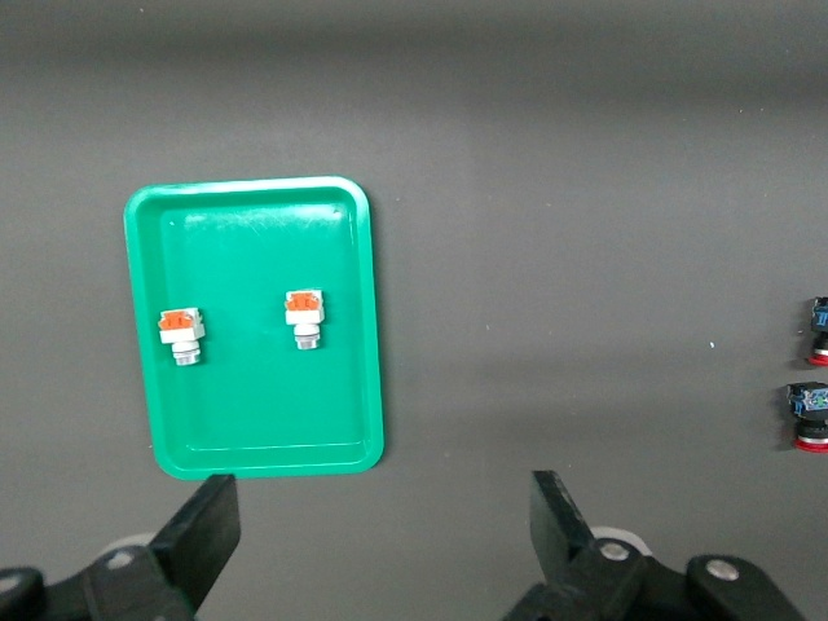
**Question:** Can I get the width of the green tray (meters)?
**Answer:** 0.264m

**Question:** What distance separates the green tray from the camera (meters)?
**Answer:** 0.591m

